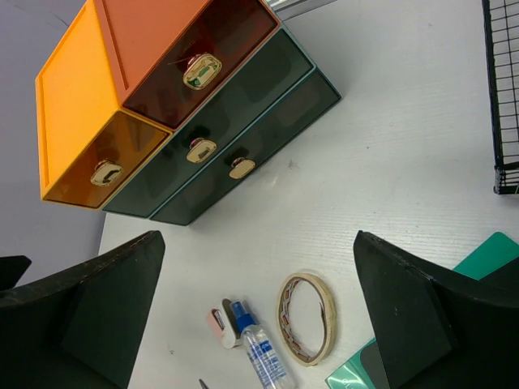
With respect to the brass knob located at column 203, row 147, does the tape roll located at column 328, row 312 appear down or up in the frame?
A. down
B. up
A
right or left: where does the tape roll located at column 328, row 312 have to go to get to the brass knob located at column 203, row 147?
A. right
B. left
B
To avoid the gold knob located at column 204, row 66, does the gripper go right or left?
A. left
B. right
B
